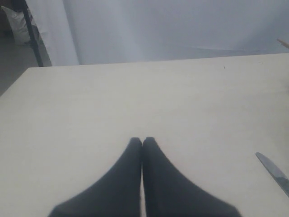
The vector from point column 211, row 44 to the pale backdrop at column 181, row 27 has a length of 0.162 metres.
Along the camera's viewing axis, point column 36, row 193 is 0.313 metres out.
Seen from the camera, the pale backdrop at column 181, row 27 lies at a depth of 0.826 metres.
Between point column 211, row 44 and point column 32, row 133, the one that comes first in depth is point column 32, row 133.
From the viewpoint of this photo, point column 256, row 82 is 0.541 metres away.
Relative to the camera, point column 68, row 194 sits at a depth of 0.309 metres.
